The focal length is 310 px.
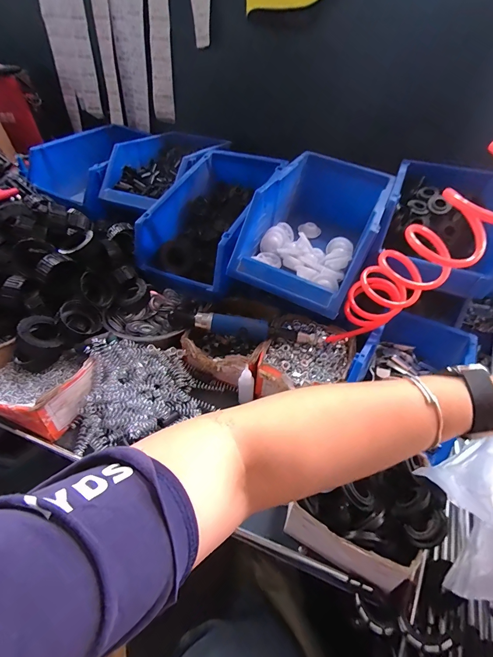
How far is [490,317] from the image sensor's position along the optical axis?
62.4 centimetres

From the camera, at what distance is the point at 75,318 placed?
532mm

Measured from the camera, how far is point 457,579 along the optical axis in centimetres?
27.0

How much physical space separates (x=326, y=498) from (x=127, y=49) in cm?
118.5

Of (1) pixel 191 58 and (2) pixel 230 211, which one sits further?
(1) pixel 191 58

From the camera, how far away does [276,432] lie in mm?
237

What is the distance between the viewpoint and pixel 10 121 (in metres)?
0.944

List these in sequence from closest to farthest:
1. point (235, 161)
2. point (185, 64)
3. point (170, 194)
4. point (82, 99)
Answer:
1. point (170, 194)
2. point (235, 161)
3. point (185, 64)
4. point (82, 99)

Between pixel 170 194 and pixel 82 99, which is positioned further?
pixel 82 99

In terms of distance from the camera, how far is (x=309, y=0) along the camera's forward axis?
698mm

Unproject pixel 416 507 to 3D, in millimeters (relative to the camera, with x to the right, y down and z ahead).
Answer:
(177, 186, 324)

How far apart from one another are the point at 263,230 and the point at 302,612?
24.12 inches

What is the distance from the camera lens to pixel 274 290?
20.34 inches

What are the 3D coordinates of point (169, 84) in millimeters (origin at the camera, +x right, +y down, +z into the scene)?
(-224, -713, 907)

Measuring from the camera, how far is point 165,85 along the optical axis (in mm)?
907

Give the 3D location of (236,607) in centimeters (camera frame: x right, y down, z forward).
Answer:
(-1.5, 42.3, 47.2)

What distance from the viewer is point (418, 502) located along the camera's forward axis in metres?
0.325

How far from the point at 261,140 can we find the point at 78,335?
75.2cm

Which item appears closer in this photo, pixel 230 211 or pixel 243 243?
pixel 243 243

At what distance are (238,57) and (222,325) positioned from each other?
29.13 inches

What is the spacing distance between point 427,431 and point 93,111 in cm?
126.3

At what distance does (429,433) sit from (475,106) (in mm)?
780

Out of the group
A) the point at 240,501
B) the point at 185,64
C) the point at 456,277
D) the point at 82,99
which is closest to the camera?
the point at 240,501
